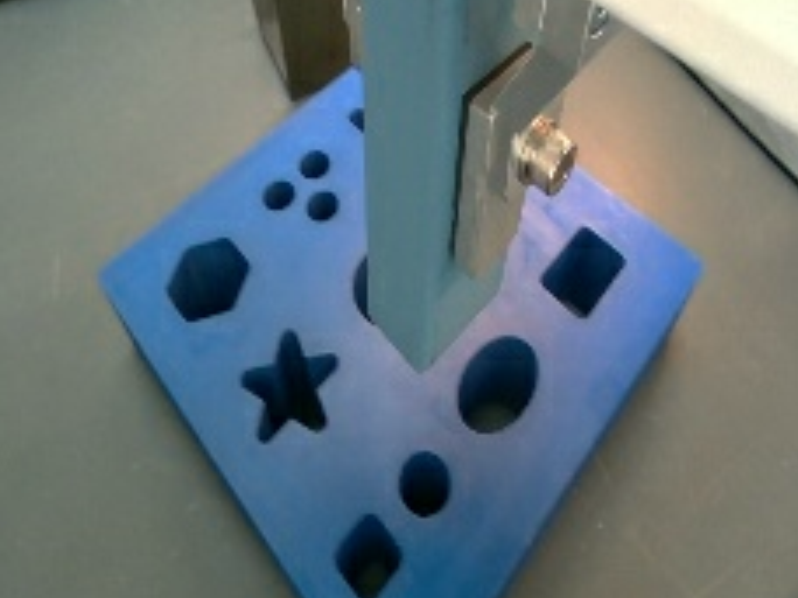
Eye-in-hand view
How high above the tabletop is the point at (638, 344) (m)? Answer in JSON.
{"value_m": 0.05}

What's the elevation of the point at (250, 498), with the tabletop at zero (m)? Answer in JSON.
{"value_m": 0.05}

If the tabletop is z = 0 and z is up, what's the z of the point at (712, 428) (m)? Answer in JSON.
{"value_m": 0.00}

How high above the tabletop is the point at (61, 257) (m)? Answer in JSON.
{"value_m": 0.00}

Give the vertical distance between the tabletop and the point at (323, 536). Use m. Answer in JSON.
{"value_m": 0.05}

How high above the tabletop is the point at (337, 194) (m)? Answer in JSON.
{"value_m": 0.05}

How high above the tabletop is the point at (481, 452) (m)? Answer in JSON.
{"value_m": 0.05}

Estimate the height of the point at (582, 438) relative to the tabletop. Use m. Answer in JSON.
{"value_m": 0.05}

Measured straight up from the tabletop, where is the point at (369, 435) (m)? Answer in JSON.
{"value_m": 0.05}

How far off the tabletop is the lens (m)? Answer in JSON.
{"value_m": 0.27}

